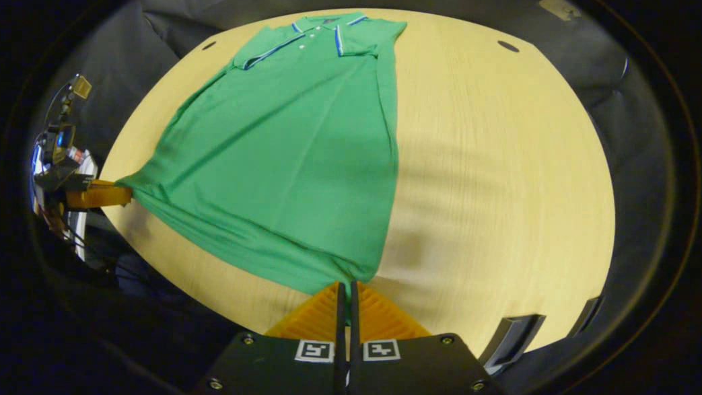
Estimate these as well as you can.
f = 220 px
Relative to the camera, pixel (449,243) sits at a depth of 16.3 centimetres.
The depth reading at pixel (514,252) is 15.0 centimetres.
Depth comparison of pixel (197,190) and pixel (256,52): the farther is pixel (256,52).
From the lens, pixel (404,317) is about 9.7 centimetres away.
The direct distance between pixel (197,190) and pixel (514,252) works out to 34.4 centimetres.
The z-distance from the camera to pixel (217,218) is 19.5 centimetres.
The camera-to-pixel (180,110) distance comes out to 26.4 centimetres.
